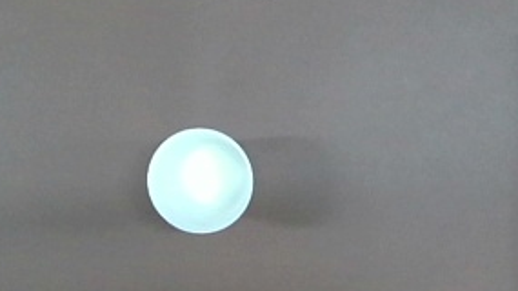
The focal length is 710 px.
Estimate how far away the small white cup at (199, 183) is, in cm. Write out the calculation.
Real size ~ 7.6 cm
Endpoints: (199, 128), (199, 233)
Apparent size = 233 - 128 = 105 px
Depth = focal length * real size / apparent size = 710 * 7.6 / 105 = 51.4 cm
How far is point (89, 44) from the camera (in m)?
0.577
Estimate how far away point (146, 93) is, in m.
0.581
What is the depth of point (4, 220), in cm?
59.0
